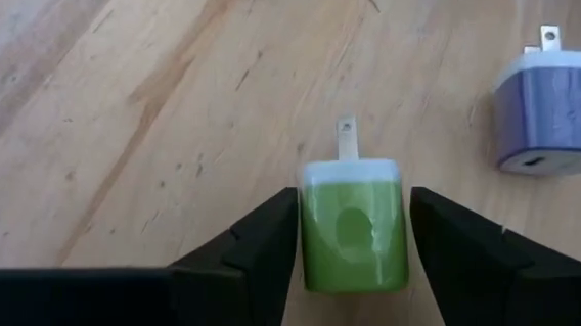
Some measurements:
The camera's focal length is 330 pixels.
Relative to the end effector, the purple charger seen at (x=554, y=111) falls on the right.
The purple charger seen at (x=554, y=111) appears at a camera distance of 9.9 centimeters.
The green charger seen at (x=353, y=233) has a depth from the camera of 8.7 centimeters.
